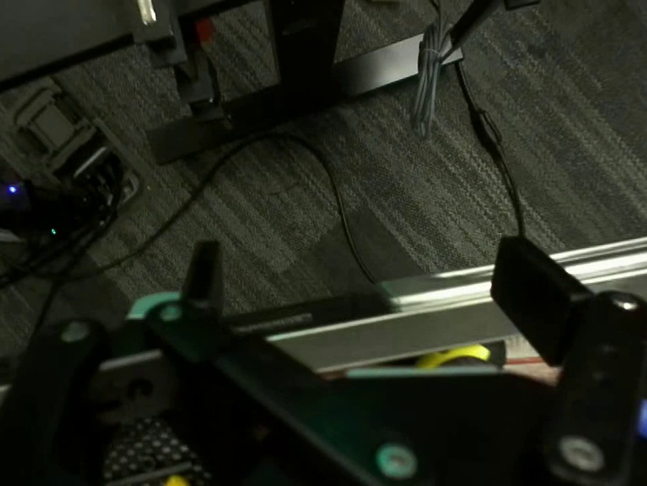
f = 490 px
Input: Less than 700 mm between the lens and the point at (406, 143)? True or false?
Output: false
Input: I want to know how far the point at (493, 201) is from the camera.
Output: 930 mm
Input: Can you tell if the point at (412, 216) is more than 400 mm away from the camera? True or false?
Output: true
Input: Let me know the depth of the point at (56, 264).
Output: 970 mm
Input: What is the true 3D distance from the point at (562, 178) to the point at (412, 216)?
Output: 264 mm
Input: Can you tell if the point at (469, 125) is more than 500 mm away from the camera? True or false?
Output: true
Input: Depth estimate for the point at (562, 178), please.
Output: 902 mm
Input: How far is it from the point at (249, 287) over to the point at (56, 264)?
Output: 401 mm
